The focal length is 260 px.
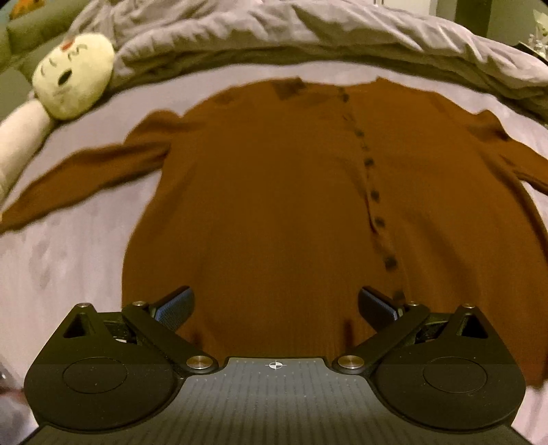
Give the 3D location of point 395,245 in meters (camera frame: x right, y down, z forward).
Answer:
(0.101, 0.014, 0.197)

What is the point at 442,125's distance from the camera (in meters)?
0.307

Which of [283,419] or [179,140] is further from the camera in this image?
[179,140]

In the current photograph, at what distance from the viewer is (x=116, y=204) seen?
0.878ft

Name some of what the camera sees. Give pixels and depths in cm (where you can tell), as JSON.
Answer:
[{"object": "brown buttoned cardigan", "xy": [274, 205], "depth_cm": 23.1}, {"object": "purple bed sheet", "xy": [69, 246], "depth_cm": 23.6}, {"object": "cream plush toy", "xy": [74, 75]}, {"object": "bunched grey duvet", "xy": [308, 38], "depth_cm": 47.0}]

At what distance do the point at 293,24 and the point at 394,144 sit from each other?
0.418 m

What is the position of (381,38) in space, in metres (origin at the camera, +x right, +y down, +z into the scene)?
(0.244, -0.430, 0.424)

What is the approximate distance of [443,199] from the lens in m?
0.222

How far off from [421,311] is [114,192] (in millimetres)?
336

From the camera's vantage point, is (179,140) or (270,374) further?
(179,140)

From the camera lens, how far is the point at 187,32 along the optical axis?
44.7 centimetres

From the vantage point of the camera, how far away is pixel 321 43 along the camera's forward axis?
0.480 metres

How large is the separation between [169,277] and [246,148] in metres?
0.170

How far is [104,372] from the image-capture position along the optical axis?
4.8 centimetres

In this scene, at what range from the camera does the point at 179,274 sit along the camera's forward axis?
0.659 feet

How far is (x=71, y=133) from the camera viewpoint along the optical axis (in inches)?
16.70

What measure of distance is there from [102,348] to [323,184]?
8.61 inches

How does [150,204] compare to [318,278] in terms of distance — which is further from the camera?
[150,204]
